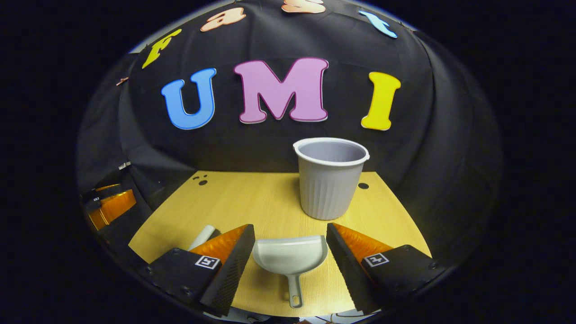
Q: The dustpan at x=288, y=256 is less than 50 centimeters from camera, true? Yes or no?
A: Yes
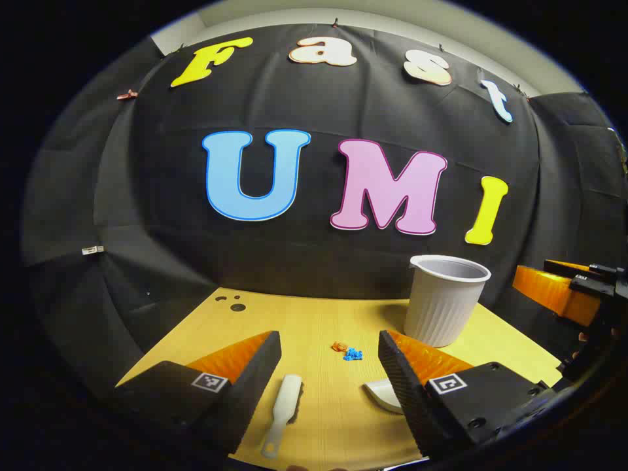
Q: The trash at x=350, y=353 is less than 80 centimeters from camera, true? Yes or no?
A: Yes
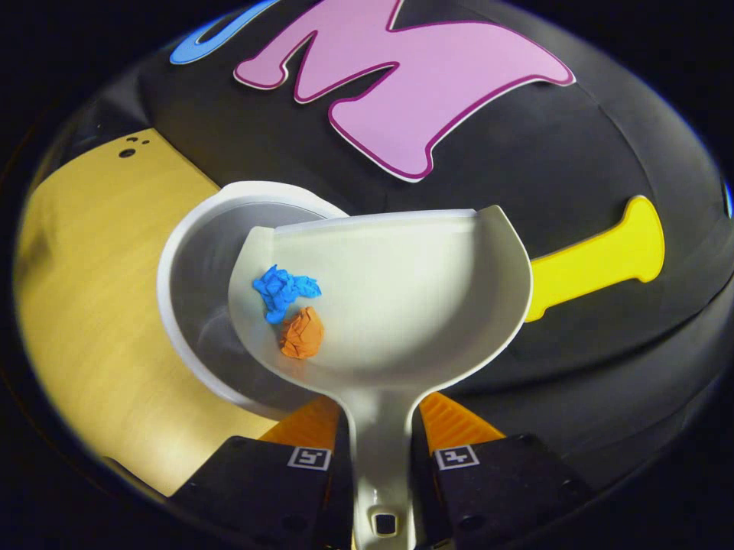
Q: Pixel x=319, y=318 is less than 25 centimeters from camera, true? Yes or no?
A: Yes
